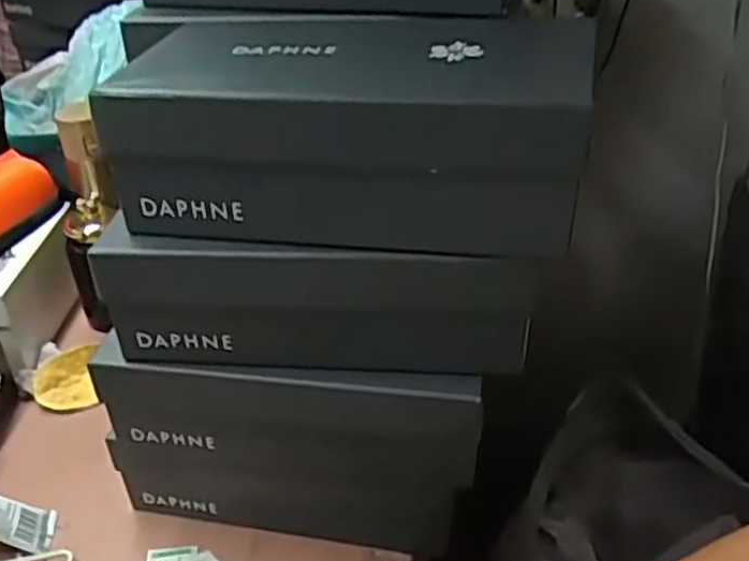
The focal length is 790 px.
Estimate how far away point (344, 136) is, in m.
0.495
